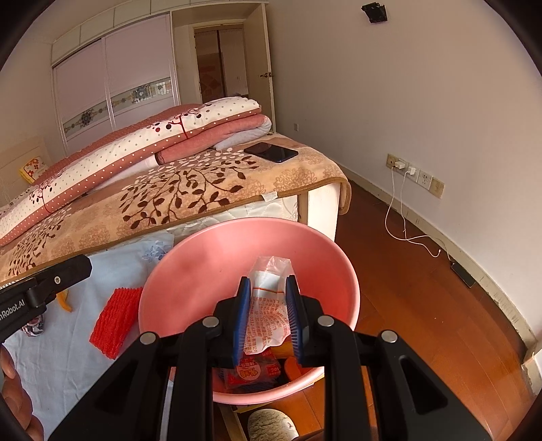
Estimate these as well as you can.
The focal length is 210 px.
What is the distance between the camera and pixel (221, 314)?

8.6cm

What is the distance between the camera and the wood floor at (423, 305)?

61.8cm

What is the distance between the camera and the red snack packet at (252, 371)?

26.5cm

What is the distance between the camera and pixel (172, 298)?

22.7cm

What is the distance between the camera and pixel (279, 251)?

28.4cm

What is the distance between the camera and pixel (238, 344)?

7.1cm

